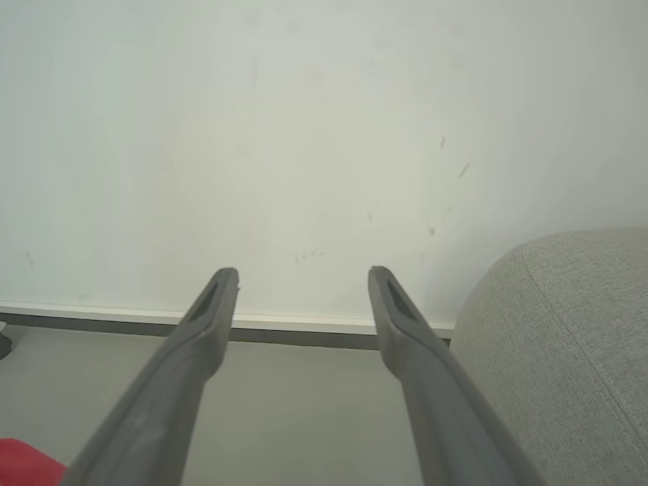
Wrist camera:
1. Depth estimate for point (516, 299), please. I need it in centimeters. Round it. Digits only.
29
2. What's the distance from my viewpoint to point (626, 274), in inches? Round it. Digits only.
10
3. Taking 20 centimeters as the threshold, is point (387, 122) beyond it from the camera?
Yes.
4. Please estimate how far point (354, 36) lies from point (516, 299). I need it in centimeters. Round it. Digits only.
32
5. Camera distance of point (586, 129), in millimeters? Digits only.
388
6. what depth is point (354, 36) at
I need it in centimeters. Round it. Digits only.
37
